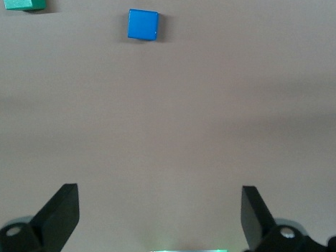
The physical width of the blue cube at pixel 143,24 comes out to 5.2 centimeters.
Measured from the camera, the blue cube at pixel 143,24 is 48.4 centimeters away.
